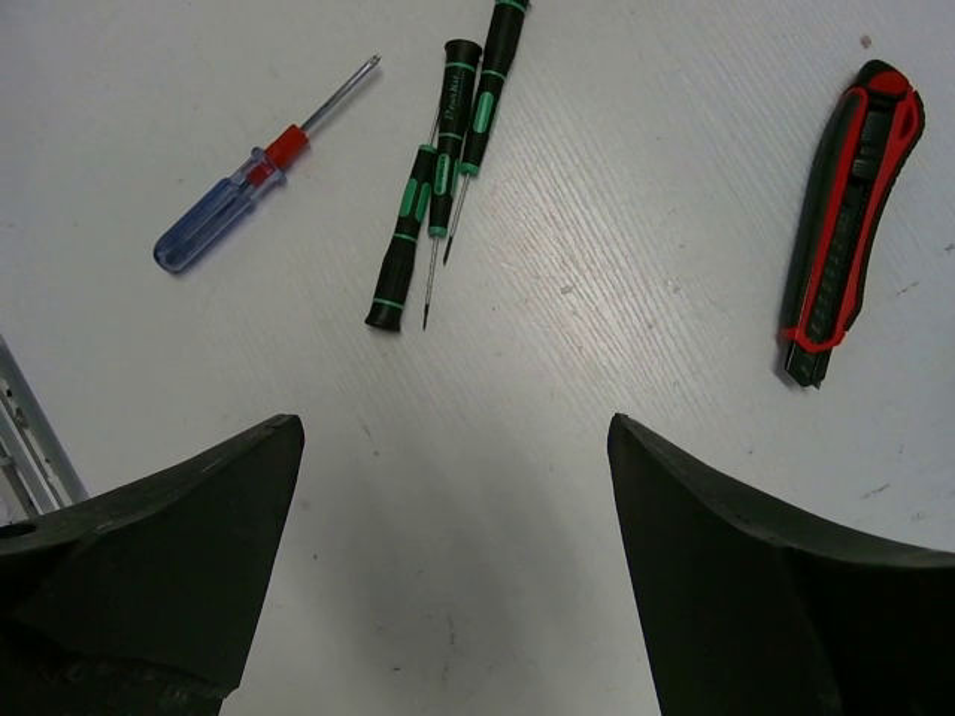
<question>If this photo were rotated 90 degrees clockwise, would the blue-handled screwdriver at x=233, y=197 end up nearer the bottom or top?</question>
<answer>top</answer>
<question>If the photo is rotated 180 degrees, on which side of the black-and-green screwdriver at x=505, y=29 does the blue-handled screwdriver at x=233, y=197 appear, left or right?</question>
<answer>right</answer>
